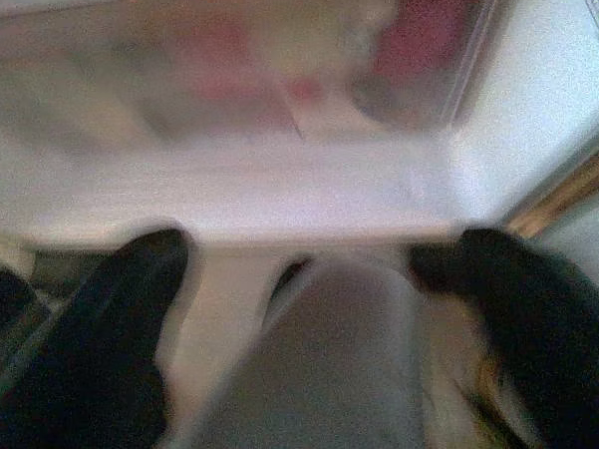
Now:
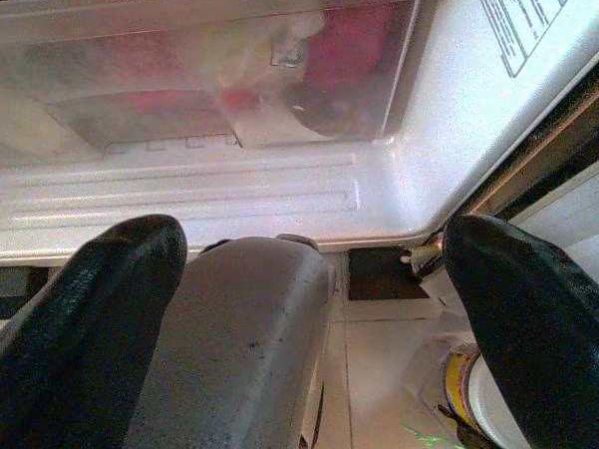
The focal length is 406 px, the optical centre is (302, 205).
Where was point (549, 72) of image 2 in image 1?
out of view
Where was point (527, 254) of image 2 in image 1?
on the gripper
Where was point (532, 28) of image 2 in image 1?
out of view
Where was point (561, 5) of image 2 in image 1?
out of view
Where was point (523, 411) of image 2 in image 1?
on the gripper
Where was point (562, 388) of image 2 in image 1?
on the gripper
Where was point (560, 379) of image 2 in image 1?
on the gripper
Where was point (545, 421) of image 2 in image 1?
on the gripper
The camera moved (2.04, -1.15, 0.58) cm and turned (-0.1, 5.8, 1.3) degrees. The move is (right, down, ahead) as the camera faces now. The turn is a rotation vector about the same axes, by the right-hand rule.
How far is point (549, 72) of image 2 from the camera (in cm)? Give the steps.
In image 1: out of view, so can't triangulate
Depth ≈ 19.3 cm
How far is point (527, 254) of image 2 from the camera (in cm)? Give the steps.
In image 1: it moves with the camera, so can't triangulate
Depth ≈ 7.2 cm
